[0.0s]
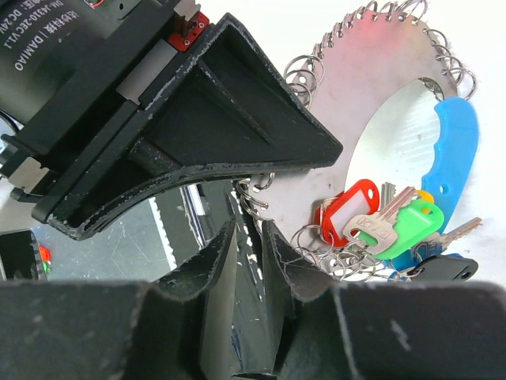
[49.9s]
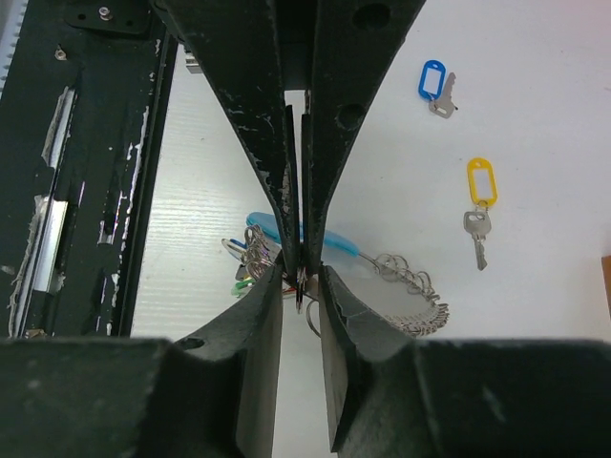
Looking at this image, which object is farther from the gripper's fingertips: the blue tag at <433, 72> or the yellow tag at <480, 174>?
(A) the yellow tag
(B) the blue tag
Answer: (B)
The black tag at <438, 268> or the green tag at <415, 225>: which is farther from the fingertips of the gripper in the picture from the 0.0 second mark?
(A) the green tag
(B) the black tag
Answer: (B)
